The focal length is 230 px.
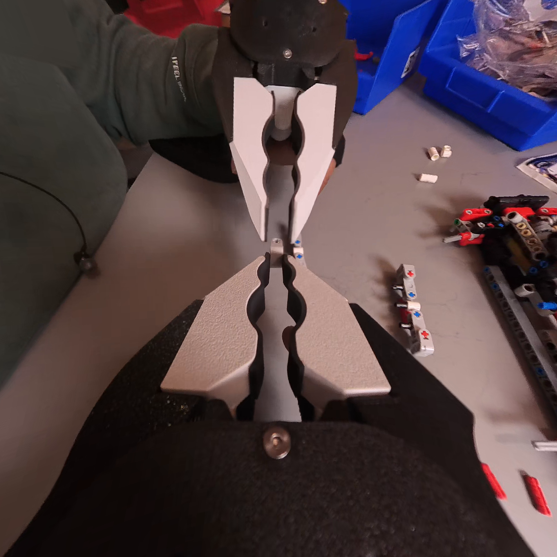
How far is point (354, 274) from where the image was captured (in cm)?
20.7

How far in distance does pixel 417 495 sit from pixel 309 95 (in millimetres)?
190

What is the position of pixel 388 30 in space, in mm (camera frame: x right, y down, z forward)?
(215, -484, 456)

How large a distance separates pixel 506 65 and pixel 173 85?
384mm

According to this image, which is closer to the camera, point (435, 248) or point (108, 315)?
point (108, 315)

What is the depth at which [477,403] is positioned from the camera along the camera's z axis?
0.503ft

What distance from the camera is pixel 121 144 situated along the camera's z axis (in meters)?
0.305

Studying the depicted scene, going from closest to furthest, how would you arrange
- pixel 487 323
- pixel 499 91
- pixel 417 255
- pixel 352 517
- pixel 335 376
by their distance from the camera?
pixel 352 517 → pixel 335 376 → pixel 487 323 → pixel 417 255 → pixel 499 91

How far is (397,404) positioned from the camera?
6.0cm

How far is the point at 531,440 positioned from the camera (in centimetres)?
14.2

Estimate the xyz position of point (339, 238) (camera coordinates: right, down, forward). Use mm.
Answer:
(60, -39, 230)

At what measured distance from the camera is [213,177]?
27.6 cm

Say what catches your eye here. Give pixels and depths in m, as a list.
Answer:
- partly built Technic model (518, 241): 0.192 m
- small light-grey Lego connector (276, 251): 0.146 m

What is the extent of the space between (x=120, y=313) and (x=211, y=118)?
22.1 centimetres

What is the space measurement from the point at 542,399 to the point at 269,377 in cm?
17.9

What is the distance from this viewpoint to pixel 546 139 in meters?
0.283

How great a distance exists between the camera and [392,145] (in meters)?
0.308

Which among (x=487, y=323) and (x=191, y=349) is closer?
(x=191, y=349)
